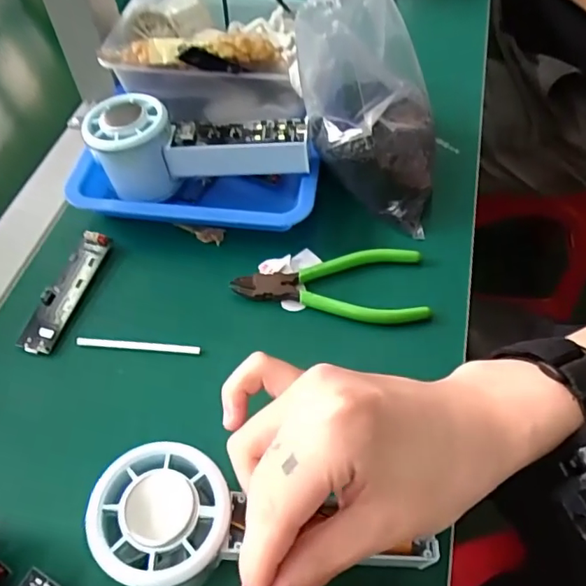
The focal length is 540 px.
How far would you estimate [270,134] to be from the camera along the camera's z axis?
14.32 inches

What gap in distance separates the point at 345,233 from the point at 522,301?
0.79 metres

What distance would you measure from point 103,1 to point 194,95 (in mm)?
102

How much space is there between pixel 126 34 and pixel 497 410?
39.6 centimetres

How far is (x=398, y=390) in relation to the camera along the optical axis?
216mm

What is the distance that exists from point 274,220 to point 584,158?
0.54 m

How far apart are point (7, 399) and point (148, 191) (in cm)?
16.7

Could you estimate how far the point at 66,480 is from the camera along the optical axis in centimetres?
29.5

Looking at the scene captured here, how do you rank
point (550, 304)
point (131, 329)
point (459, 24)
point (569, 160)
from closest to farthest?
point (131, 329)
point (459, 24)
point (569, 160)
point (550, 304)

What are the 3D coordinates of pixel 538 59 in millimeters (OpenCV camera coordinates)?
(310, -295, 680)

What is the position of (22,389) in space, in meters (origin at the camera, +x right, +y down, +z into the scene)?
(-0.161, 0.057, 0.321)

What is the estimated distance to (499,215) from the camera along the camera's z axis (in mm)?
870

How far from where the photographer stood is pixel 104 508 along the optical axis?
22.4 centimetres

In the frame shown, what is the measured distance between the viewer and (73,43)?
42.4 centimetres

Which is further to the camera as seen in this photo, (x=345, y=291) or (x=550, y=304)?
(x=550, y=304)

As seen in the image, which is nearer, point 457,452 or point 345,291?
point 457,452

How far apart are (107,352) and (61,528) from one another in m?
0.10

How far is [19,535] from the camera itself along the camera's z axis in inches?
10.78

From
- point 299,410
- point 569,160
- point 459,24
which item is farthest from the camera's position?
point 569,160

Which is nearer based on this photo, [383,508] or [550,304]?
[383,508]

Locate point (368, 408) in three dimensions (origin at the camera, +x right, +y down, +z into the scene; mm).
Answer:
(28, 43, 198)

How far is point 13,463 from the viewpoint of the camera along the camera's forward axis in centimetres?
29.7

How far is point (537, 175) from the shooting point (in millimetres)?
729
